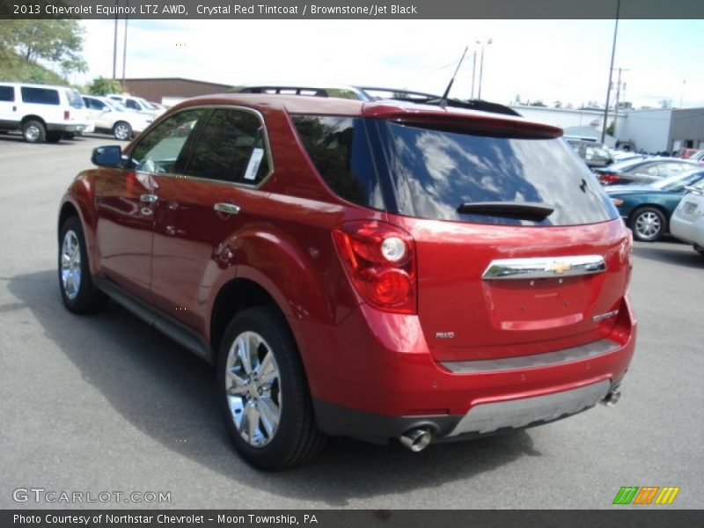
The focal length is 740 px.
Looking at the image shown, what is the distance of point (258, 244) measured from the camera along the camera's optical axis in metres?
3.66

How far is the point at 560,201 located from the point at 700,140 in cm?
6660

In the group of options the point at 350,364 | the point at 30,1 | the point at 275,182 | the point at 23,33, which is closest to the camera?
the point at 350,364

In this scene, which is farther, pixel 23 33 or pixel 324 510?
pixel 23 33

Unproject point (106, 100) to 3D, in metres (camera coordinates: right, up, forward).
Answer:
(-11.32, 7.54, 34.38)

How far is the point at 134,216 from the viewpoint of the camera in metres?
5.04

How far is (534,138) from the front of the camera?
3.85 m

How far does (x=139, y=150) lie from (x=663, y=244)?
11210 mm

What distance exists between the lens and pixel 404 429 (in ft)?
10.4

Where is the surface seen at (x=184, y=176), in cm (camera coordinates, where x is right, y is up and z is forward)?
(-103, 54, 457)

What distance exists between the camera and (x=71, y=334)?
562cm

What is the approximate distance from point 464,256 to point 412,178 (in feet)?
1.37

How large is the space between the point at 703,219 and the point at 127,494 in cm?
986

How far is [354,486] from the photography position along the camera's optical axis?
362 centimetres

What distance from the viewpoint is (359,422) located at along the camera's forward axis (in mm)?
3227

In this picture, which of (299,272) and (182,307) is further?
(182,307)

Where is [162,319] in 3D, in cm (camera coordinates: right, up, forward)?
(-121, -35, 473)

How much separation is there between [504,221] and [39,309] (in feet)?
14.4

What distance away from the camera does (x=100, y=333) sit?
5707mm

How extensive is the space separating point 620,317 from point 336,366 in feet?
5.47

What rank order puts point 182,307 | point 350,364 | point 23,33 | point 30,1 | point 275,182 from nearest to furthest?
point 350,364, point 275,182, point 182,307, point 30,1, point 23,33

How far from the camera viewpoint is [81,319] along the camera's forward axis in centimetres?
602
